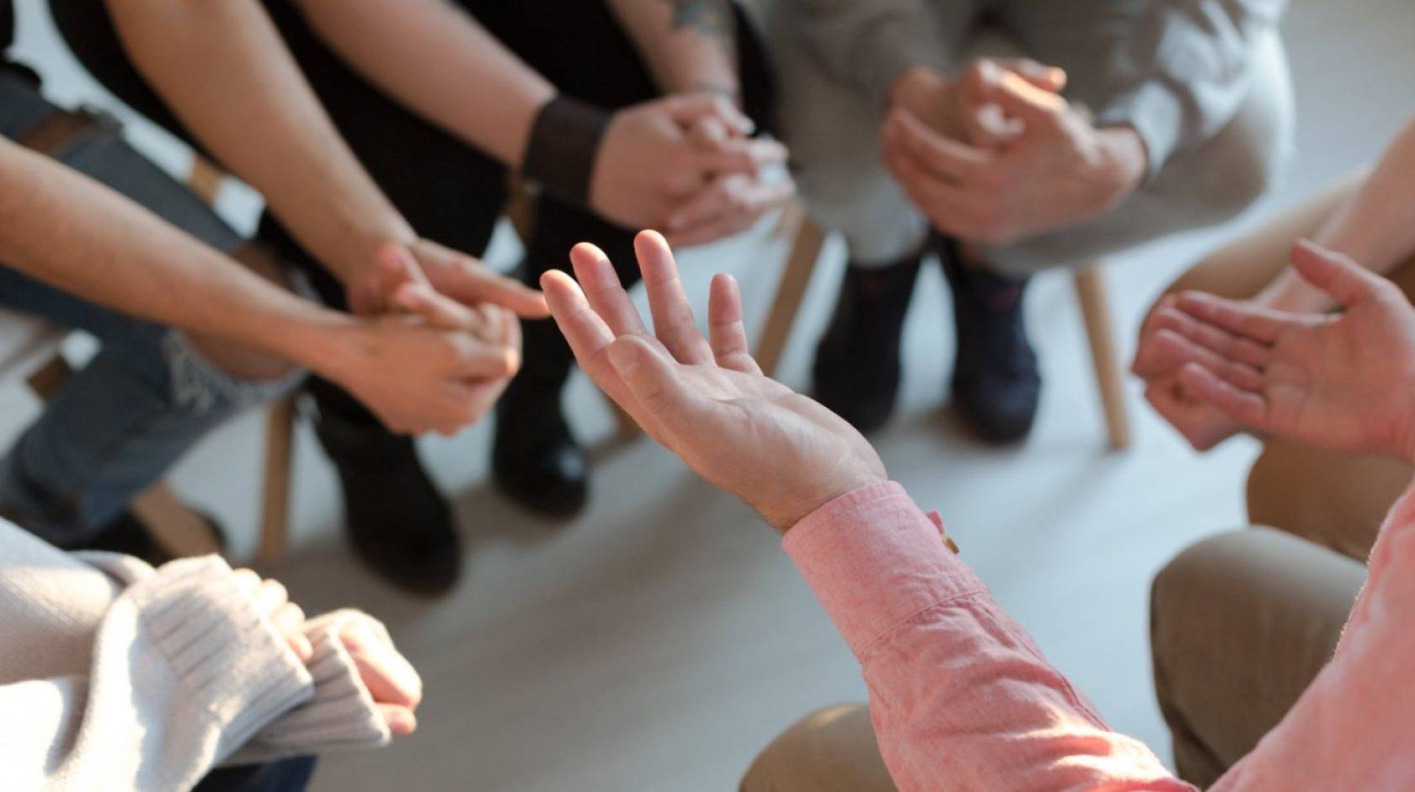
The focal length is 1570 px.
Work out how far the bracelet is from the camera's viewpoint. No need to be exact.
Looks like 1.2 m.
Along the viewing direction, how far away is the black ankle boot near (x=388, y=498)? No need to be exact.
The camera is 1.3 m from the black ankle boot near (x=388, y=498).
